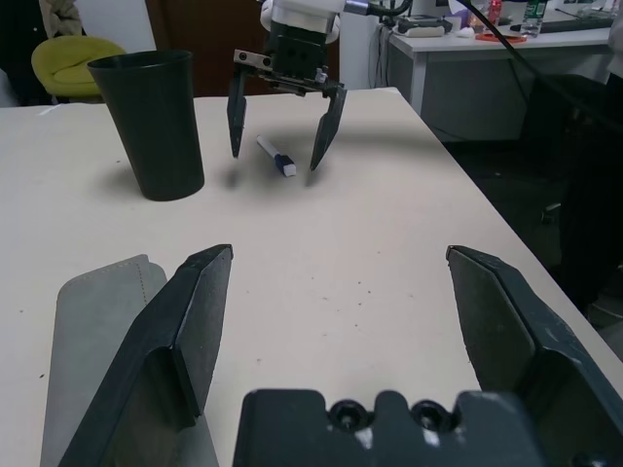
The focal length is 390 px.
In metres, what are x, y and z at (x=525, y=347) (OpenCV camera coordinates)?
(0.045, 0.024, 0.080)

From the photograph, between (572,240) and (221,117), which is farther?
(572,240)

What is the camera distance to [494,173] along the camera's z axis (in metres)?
2.203

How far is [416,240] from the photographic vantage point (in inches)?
11.71

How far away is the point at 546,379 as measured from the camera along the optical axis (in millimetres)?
77

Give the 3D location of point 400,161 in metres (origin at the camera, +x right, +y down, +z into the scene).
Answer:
(0.101, -0.081, 0.427)

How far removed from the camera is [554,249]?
62.67 inches

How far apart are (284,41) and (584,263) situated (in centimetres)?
104.5

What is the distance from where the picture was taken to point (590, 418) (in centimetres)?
6.7

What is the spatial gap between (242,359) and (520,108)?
8.705ft

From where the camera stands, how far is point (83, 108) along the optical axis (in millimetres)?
707

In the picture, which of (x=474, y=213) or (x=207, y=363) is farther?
(x=474, y=213)

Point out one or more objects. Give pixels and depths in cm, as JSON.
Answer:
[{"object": "white pen", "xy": [275, 157], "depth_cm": 43.1}]

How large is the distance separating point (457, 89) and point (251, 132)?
6.908 feet

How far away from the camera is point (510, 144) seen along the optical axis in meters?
2.458

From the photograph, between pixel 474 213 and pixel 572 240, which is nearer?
pixel 474 213

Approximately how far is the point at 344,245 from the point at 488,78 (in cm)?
238.2

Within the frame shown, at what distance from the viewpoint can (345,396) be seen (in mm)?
188
